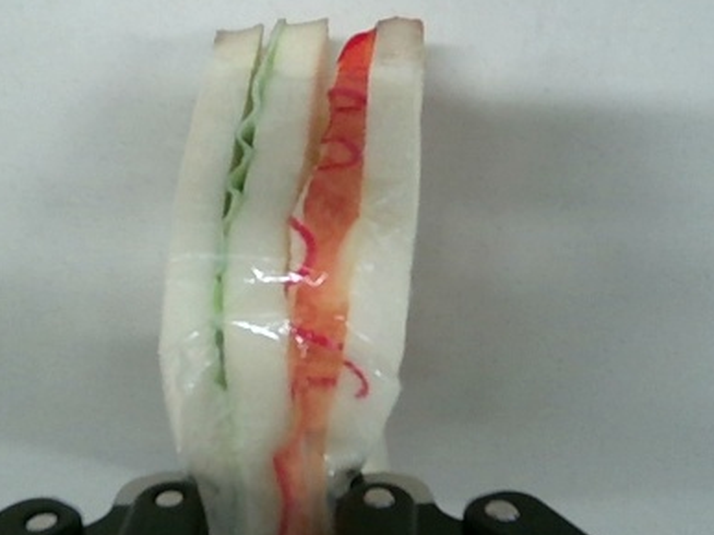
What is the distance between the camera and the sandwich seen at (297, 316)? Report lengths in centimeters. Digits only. 12.4
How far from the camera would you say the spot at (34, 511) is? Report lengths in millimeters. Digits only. 115
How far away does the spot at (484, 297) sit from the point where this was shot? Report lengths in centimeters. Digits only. 22.6
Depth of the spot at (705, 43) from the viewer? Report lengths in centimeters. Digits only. 19.9
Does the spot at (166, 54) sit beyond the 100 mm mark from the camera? yes
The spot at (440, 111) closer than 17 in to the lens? yes
